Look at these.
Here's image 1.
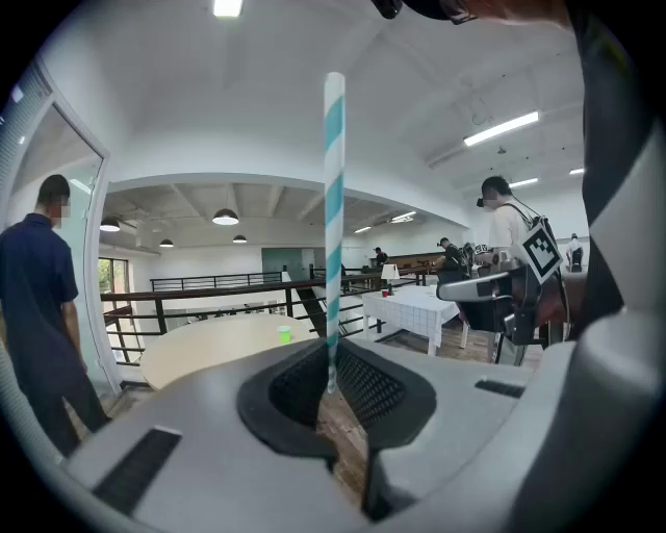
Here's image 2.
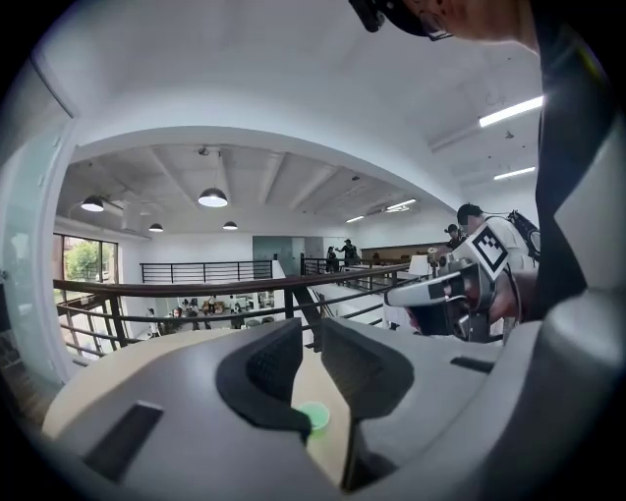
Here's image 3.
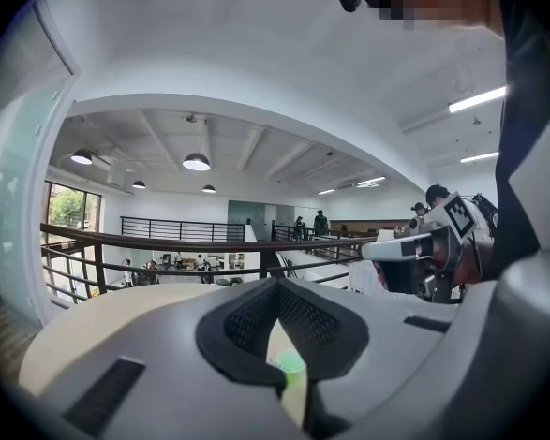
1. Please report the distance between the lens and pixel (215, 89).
approximately 91 cm
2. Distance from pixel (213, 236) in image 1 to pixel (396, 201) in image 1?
approximately 708 cm
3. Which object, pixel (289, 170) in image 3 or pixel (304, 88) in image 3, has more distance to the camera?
pixel (289, 170) in image 3
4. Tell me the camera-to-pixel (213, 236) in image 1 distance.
approximately 583 cm
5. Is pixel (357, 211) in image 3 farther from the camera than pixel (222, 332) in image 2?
yes
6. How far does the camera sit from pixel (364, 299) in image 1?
approximately 190 cm
